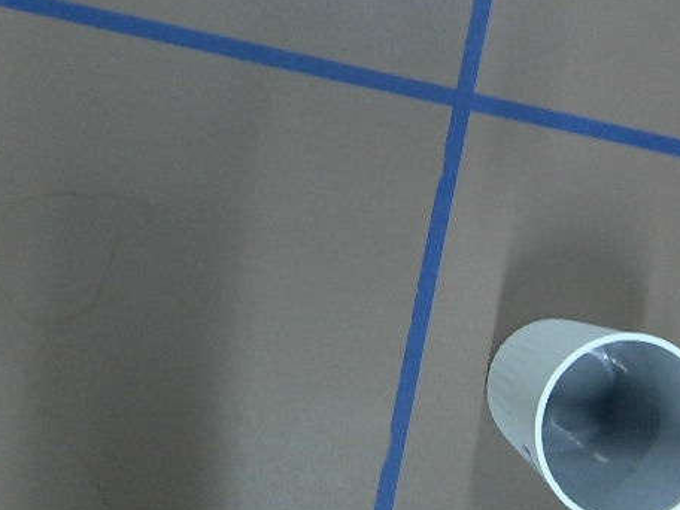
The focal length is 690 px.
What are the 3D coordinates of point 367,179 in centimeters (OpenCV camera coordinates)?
(1.5, -4.1, 37.8)

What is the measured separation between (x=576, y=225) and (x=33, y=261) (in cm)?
29.4

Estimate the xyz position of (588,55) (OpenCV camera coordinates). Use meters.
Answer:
(0.141, -0.113, 0.382)

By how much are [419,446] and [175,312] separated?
152 millimetres

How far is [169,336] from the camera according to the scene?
14.76 inches

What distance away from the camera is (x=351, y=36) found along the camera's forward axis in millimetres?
377

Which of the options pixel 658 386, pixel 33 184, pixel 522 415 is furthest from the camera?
pixel 33 184

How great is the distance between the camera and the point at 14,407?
0.372 metres

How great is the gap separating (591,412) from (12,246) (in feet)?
1.068

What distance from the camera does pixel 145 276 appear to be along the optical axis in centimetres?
37.4

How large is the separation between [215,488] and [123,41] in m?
0.243

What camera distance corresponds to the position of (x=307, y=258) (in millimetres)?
377

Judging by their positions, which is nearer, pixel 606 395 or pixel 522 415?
pixel 522 415

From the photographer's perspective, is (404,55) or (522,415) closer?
(522,415)

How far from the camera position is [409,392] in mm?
381

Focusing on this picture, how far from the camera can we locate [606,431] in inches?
14.78

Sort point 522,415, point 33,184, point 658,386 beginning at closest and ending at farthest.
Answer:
point 522,415 → point 658,386 → point 33,184

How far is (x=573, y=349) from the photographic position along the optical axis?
0.297 m

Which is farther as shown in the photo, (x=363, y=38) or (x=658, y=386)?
(x=363, y=38)

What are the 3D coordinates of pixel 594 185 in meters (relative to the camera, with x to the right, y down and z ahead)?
(0.145, -0.040, 0.383)

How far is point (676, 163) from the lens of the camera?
38.5cm

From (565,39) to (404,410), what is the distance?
22.8 cm

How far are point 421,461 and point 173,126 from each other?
227mm
